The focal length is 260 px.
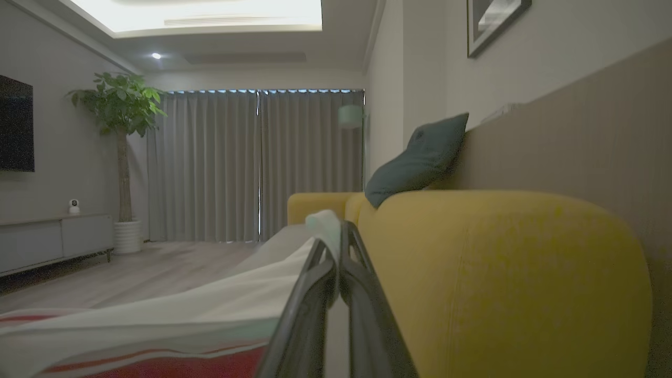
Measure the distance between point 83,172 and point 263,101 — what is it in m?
2.14

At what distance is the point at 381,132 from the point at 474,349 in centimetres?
225.6

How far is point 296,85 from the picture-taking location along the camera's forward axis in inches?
135.49

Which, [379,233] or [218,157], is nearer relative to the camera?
[379,233]

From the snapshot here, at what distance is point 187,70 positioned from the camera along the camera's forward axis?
339.5 cm

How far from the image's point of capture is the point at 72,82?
94.99 inches

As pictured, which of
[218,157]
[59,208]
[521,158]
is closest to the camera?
[521,158]

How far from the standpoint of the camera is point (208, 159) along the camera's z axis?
3515 millimetres

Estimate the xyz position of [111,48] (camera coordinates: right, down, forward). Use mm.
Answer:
(-2626, -1897, 2889)

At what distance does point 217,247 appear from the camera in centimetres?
323.4

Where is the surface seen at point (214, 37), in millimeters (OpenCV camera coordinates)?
(-1336, -1902, 2797)

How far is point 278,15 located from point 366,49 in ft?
3.33

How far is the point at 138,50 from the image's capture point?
2982 mm

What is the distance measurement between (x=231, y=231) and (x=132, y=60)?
8.301 feet

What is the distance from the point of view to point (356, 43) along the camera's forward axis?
9.498 ft

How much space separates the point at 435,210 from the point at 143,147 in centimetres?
418.8

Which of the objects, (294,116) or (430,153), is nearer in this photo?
(430,153)

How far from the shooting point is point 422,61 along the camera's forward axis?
63.26 inches

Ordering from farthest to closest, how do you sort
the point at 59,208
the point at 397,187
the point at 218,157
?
the point at 218,157 → the point at 59,208 → the point at 397,187

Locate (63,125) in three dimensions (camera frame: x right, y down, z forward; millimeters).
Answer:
(-2589, -804, 2339)

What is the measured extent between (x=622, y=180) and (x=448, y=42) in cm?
156.8

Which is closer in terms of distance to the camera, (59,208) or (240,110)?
(59,208)

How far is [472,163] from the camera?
0.82 metres
